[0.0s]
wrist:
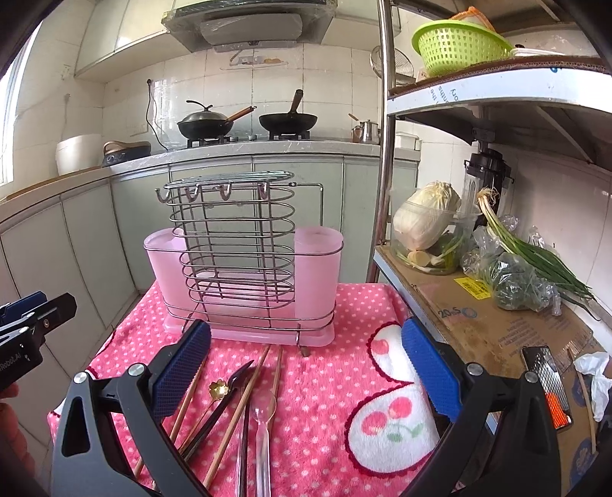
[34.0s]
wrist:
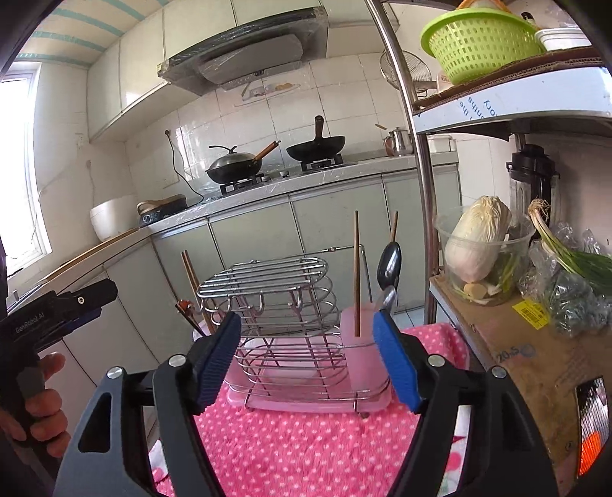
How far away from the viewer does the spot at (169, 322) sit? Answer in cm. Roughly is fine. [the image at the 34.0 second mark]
108
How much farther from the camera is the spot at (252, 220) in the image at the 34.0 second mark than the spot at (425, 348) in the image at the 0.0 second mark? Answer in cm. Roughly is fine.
92
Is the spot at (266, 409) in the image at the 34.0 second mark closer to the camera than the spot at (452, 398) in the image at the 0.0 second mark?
No.
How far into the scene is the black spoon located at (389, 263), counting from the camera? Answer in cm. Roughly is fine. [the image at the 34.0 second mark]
24
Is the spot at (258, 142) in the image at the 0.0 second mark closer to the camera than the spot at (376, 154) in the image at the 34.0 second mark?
Yes.
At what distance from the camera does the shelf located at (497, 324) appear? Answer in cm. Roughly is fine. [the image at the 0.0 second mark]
29
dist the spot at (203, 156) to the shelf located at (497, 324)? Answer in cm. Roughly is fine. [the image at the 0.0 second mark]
111
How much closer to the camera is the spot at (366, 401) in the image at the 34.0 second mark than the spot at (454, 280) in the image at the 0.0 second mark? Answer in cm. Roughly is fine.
17
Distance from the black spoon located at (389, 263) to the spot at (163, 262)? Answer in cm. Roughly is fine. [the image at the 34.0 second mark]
123
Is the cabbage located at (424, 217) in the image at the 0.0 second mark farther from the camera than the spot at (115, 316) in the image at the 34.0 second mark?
No.
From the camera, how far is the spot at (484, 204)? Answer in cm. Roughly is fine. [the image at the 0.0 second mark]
39
